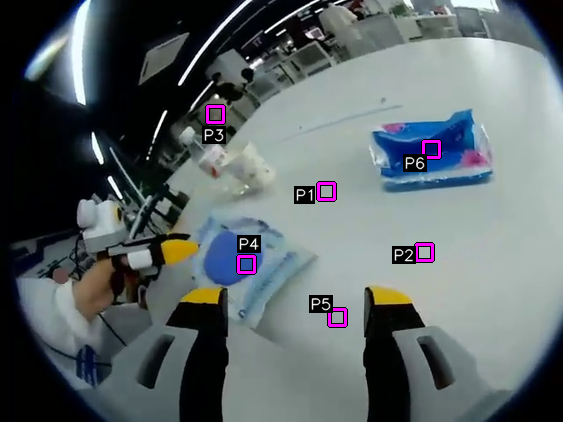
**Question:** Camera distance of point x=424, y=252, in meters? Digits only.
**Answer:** 0.122

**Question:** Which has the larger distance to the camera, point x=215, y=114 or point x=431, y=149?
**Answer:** point x=215, y=114

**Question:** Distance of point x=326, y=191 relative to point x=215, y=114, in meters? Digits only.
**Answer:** 5.418

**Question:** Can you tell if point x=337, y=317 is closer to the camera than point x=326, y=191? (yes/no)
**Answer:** yes

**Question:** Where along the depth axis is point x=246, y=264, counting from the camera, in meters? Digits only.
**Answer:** 0.210

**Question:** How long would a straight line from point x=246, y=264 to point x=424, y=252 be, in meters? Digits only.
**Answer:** 0.187

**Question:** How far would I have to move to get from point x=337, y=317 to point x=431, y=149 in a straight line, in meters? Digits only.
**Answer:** 0.192

